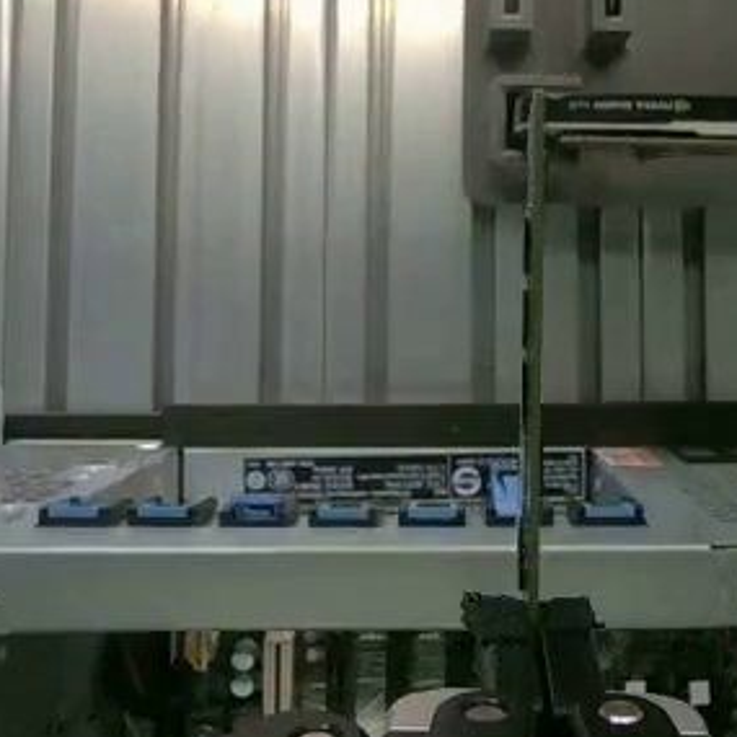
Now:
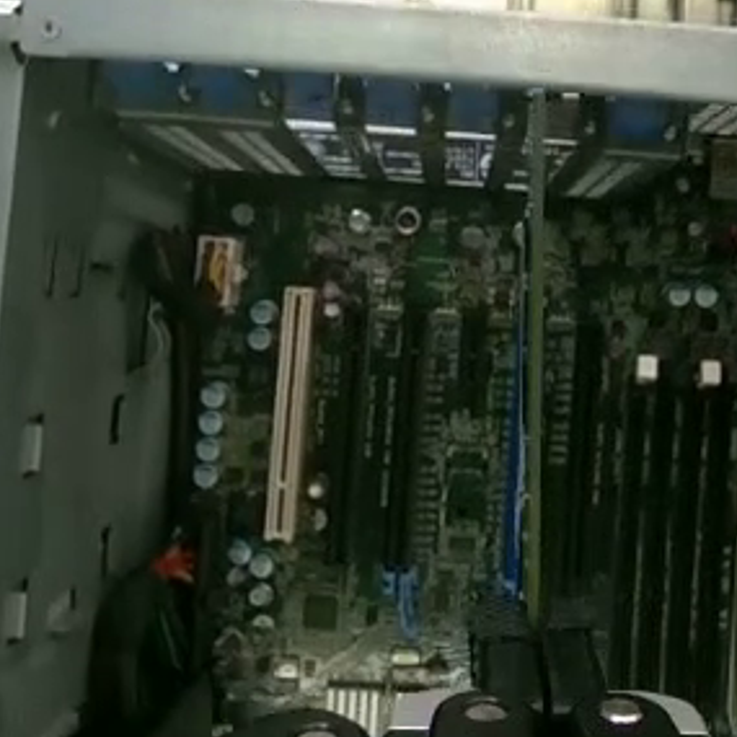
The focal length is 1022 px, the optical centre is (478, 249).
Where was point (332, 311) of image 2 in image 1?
[314, 656]
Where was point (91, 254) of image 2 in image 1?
[58, 719]
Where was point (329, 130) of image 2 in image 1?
hidden
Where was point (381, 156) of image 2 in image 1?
hidden
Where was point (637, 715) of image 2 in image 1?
on the gripper
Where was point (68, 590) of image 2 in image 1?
out of view
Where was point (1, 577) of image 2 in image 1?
out of view
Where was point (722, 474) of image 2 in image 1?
out of view
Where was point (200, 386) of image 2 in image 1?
[185, 732]
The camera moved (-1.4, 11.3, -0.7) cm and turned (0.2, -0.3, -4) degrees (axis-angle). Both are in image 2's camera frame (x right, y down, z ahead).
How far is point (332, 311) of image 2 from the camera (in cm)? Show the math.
Same point in image 1: (314, 656)
Lens distortion: small
Corrected for the turn = (314, 656) rotated by (-0.2, 0.3, 4) degrees = (291, 648)
Shift in y = 648 - 311 = 337 px
Pixels from centre = 648 - 249 = 399 px
Depth = (focal length * move down - pixels from centre * move ahead) / shift = (1022 * 11.3 - 399 * (-0.7)) / 337 = (11548.6 - (-279.3)) / 337 = 11827.9 / 337 = 35.1 cm
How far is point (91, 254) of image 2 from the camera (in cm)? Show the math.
Same point in image 1: (58, 719)
Lens distortion: small
Corrected for the turn = (58, 719) rotated by (-0.2, 0.3, 4) degrees = (32, 692)
Shift in y = 692 - 254 = 438 px
Pixels from centre = 692 - 249 = 443 px
Depth = (focal length * move down - pixels from centre * move ahead) / shift = (1022 * 11.3 - 443 * (-0.7)) / 438 = (11548.6 - (-310.1)) / 438 = 11858.7 / 438 = 27.1 cm
